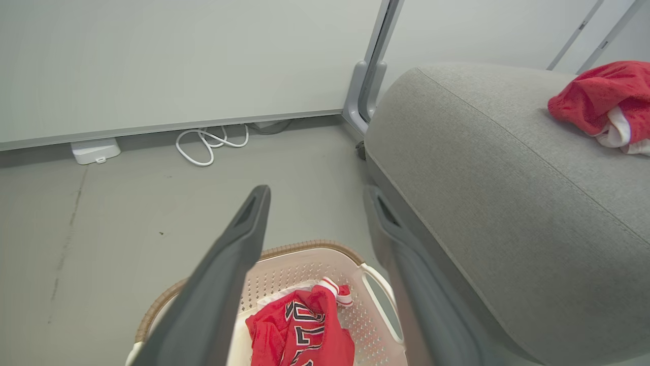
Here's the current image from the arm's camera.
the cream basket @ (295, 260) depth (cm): 37
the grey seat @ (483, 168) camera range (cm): 37
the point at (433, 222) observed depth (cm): 46
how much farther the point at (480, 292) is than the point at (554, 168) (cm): 8
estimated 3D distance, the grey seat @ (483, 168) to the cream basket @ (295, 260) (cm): 31
